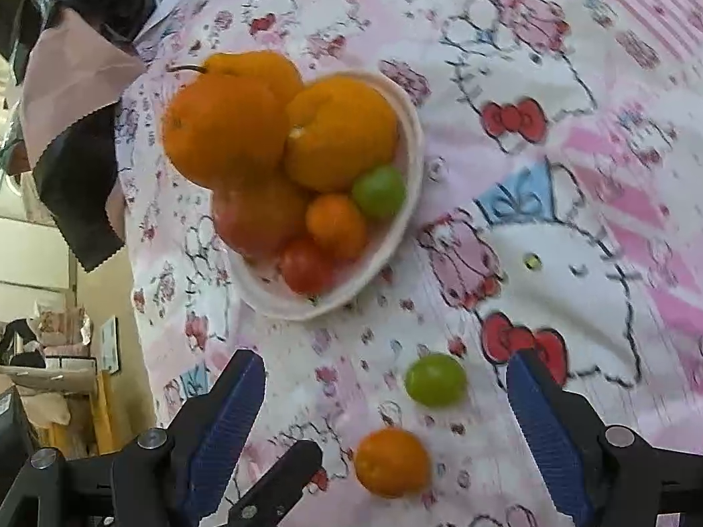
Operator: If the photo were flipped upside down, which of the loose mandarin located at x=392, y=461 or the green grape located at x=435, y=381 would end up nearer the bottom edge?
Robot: the green grape
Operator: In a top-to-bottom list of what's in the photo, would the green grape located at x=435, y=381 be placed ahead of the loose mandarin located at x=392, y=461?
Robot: yes
